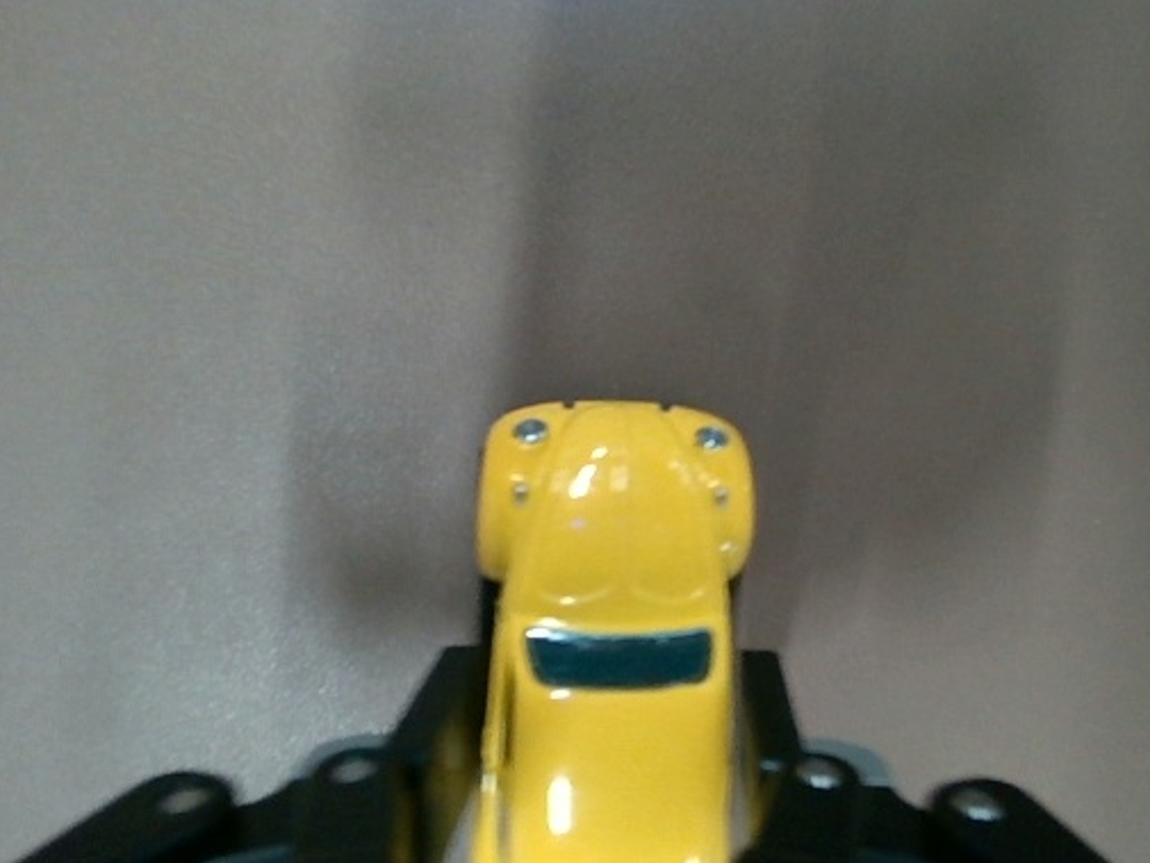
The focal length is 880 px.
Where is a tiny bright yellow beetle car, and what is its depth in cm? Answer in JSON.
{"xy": [615, 508], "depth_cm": 13.9}
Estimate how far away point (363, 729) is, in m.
0.162
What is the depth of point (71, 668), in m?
0.154
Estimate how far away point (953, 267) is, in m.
0.173
